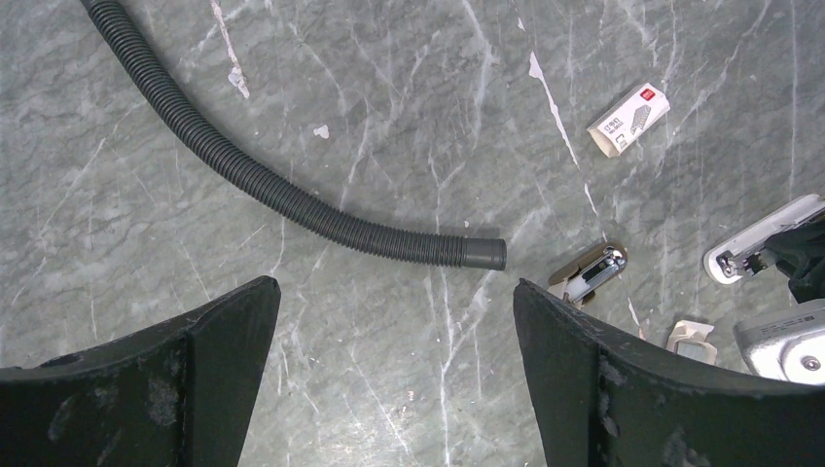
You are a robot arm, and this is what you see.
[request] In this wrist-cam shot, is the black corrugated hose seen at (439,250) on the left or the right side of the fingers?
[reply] right
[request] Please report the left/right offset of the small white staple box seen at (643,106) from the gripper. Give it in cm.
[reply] 18.0 cm right
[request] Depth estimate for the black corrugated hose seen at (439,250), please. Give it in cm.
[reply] roughly 31.5 cm
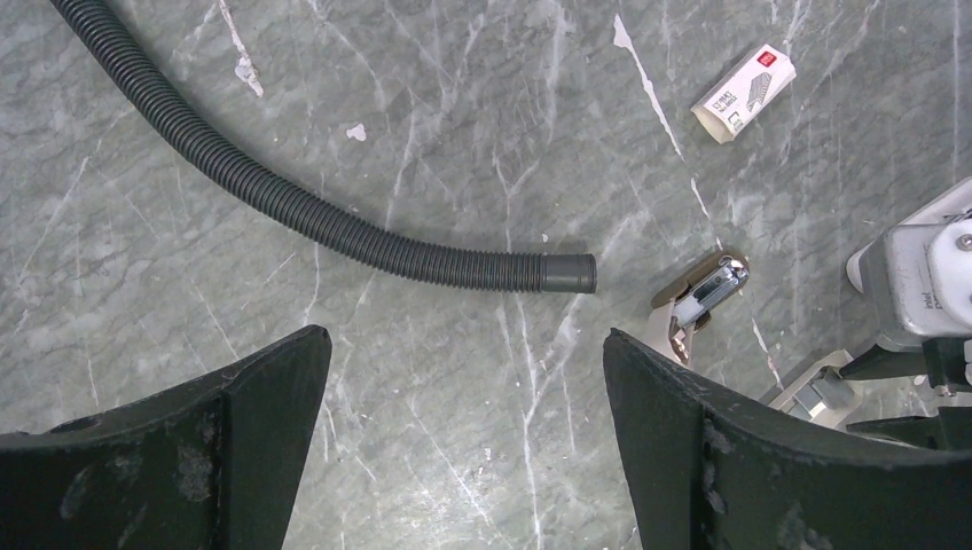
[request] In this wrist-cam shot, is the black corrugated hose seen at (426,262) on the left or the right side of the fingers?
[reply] left
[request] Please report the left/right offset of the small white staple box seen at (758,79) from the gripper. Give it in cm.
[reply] 16.7 cm right
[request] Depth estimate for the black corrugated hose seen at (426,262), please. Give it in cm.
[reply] roughly 29.8 cm
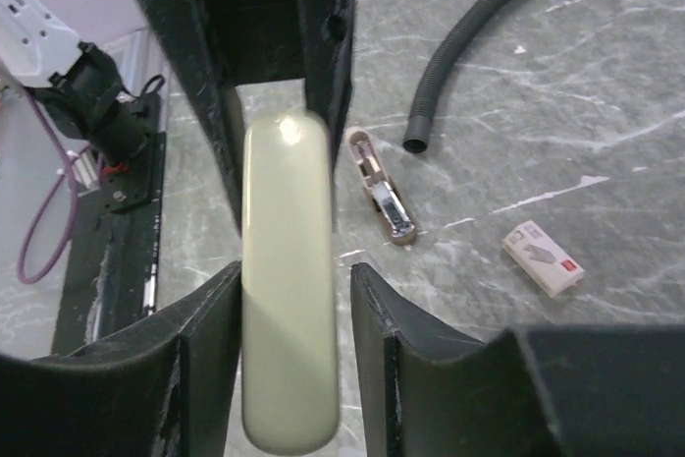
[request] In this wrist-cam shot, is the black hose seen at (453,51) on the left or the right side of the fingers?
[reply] right
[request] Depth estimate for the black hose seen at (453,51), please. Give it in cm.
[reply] roughly 45.9 cm
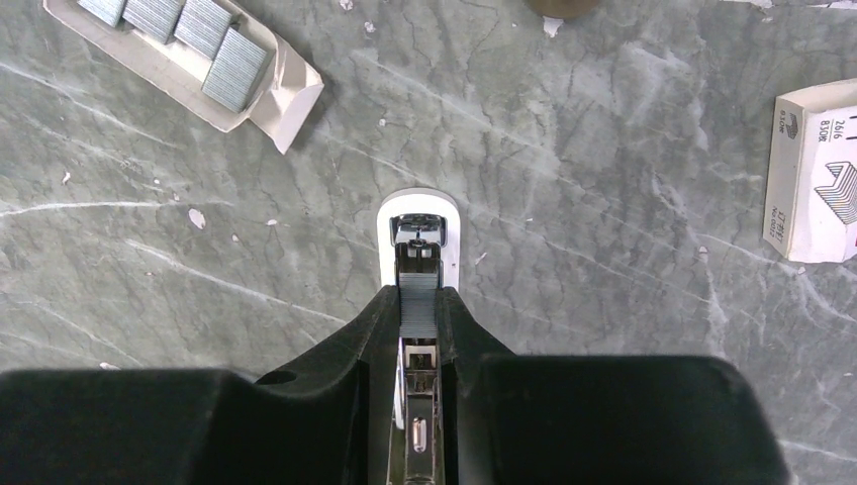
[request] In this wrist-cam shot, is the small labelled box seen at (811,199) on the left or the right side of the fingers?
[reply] right
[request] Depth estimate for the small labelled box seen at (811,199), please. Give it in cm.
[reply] roughly 13.6 cm
